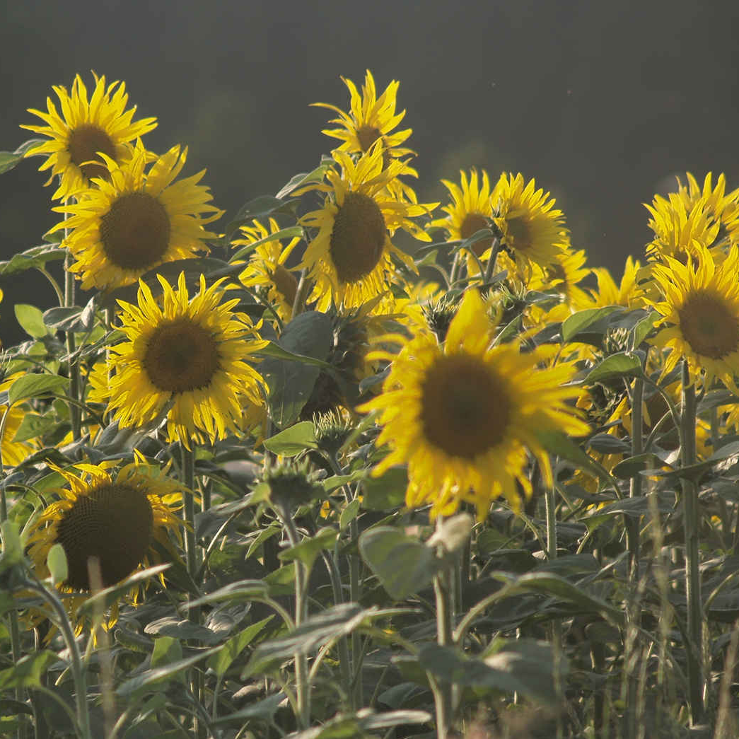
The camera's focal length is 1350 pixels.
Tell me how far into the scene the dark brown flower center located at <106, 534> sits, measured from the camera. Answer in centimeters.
184.0 centimeters
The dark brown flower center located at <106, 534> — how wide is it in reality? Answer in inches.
4.8 inches
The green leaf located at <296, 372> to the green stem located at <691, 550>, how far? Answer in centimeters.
56.1 centimeters
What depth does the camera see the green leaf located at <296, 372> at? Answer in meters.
1.793 meters
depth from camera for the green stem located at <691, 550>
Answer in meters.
1.703 meters
